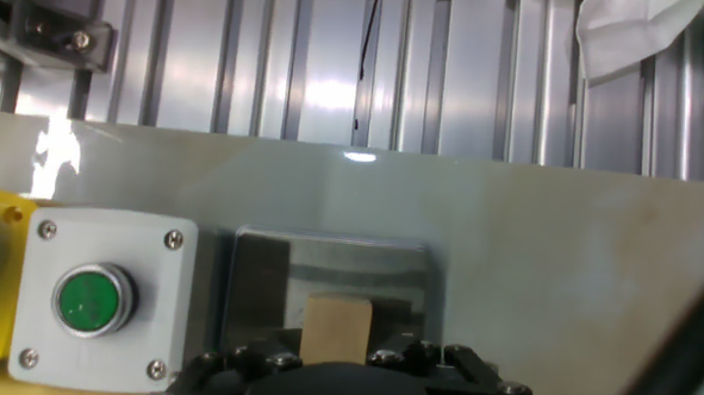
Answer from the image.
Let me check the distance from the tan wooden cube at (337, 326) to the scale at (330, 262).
0.046 metres
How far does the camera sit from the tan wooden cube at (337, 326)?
0.241 metres
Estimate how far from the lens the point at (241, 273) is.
0.278 metres
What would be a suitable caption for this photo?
A robot gripper with a tan block beside a green push button on a workbench.
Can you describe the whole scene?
A dark gripper at the bottom edge is at a tan block, in front of a shiny rectangular surface on a grey-beige panel. To the left is a light grey box with a green push button and screws at its corners, with something yellow behind it. Ridged silver metal runs across the top, with a dark bracket at the left and a white piece of material at the right.
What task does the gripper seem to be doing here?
It seems to be picking up or placing a tan block over a shiny rectangular surface.
